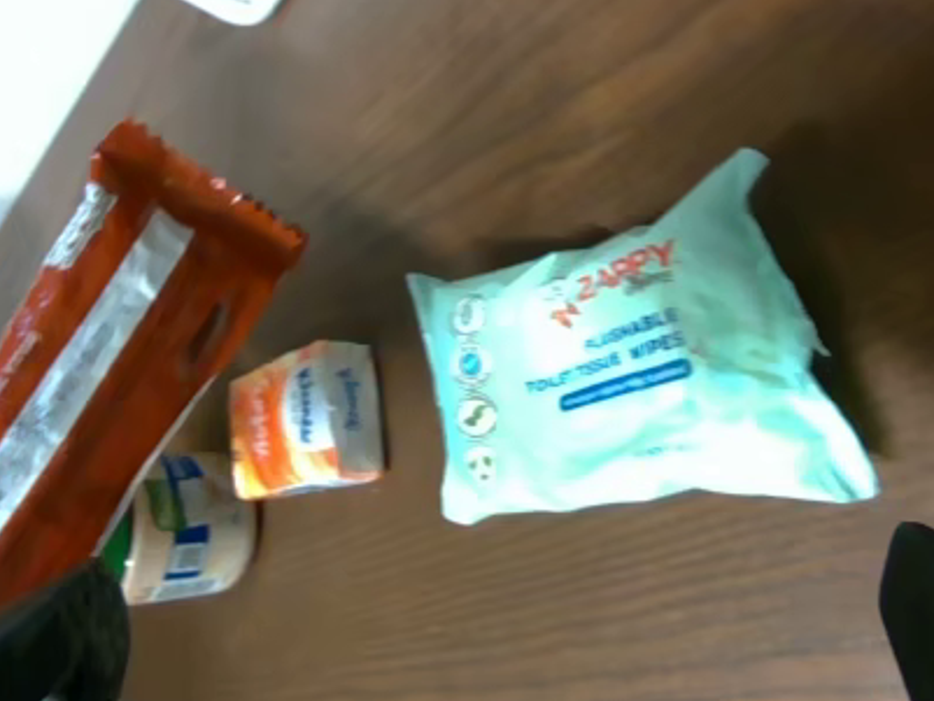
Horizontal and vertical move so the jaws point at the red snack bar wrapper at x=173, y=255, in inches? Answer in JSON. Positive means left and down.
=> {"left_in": 2.5, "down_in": -0.9}
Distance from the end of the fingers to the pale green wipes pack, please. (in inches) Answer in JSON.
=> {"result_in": 4.0}
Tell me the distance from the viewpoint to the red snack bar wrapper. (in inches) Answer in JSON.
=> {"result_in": 6.0}
